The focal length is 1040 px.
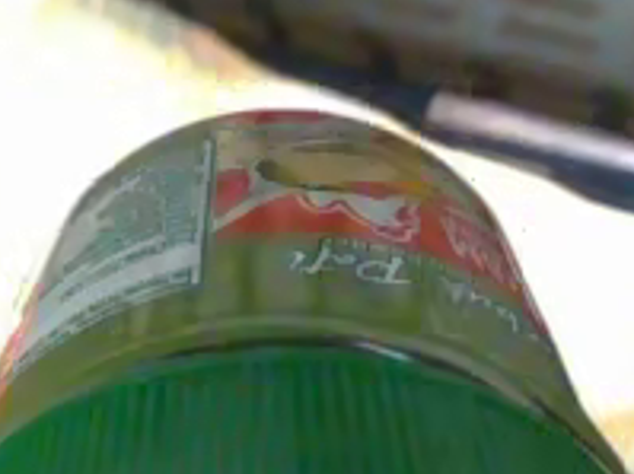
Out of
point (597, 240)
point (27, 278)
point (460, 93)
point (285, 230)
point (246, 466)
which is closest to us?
point (246, 466)

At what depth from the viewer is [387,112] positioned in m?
0.269

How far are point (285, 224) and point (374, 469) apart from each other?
0.030m

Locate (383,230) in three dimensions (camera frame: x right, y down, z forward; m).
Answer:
(0.006, -0.001, 0.093)

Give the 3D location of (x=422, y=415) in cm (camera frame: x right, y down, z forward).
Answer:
(0.7, 1.3, 7.3)

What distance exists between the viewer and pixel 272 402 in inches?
2.84

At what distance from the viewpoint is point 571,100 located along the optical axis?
0.268m

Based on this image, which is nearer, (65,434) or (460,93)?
(65,434)

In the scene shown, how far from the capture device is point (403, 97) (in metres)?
0.271

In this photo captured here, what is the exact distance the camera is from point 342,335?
79 mm

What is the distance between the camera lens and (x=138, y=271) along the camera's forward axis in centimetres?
9.1

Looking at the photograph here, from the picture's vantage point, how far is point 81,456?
2.83 inches

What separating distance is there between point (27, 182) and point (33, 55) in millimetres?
37

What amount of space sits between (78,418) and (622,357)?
0.191m

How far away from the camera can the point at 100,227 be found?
104 millimetres

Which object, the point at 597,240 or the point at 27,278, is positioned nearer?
the point at 597,240

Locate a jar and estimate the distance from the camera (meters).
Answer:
(269, 310), 0.081 meters
